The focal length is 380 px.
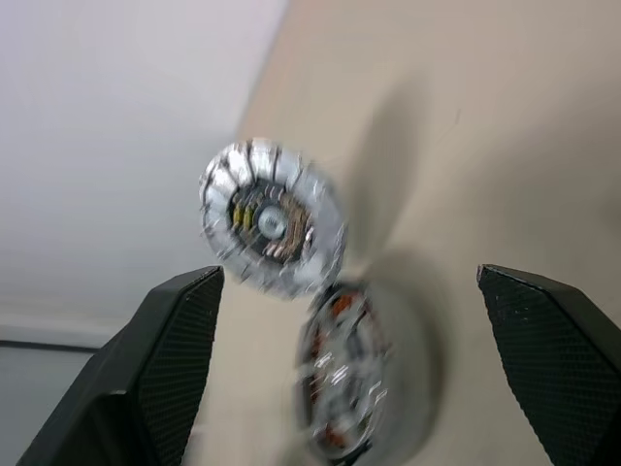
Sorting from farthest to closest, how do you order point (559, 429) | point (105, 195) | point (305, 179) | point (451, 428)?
point (105, 195)
point (305, 179)
point (451, 428)
point (559, 429)

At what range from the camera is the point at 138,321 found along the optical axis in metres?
0.069

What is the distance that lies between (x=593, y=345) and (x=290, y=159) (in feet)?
0.500

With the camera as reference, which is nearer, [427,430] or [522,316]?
[522,316]

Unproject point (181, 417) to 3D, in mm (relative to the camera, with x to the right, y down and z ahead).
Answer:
(-24, 34, 72)

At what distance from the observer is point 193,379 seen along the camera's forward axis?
7.8cm

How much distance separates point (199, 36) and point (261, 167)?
1.700ft

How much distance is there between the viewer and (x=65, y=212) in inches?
36.96

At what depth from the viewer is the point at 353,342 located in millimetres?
189

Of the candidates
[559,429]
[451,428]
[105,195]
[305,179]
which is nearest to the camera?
[559,429]

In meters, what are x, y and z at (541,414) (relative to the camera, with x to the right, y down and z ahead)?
(0.047, 0.036, 0.077)

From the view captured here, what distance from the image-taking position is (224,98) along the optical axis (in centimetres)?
71.5

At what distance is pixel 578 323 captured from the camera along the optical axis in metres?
0.068

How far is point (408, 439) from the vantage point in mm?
158

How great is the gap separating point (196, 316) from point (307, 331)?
0.162m

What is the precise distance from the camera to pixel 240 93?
70.6cm

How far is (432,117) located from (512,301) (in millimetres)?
152

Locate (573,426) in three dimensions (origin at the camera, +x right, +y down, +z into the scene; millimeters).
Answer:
(47, 34, 68)

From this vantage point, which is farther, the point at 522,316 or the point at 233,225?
the point at 233,225

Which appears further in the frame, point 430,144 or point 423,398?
point 430,144

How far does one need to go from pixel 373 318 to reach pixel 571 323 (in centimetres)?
11.5

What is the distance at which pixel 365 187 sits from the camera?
260 mm
